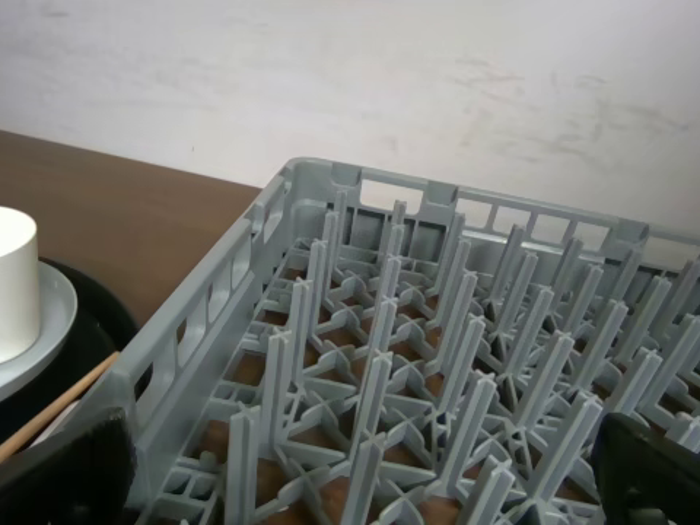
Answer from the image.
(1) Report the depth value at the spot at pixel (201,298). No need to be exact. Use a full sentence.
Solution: The camera sees the spot at pixel (201,298) at a depth of 27 cm.
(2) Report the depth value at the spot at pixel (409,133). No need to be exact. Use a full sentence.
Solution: The camera sees the spot at pixel (409,133) at a depth of 57 cm.
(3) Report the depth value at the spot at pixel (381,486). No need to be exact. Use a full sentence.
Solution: The camera sees the spot at pixel (381,486) at a depth of 25 cm.
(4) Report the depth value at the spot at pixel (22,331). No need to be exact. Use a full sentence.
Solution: The camera sees the spot at pixel (22,331) at a depth of 30 cm.
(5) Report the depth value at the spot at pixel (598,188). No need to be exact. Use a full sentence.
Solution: The camera sees the spot at pixel (598,188) at a depth of 55 cm.
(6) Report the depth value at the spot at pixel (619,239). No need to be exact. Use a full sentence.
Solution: The camera sees the spot at pixel (619,239) at a depth of 46 cm.
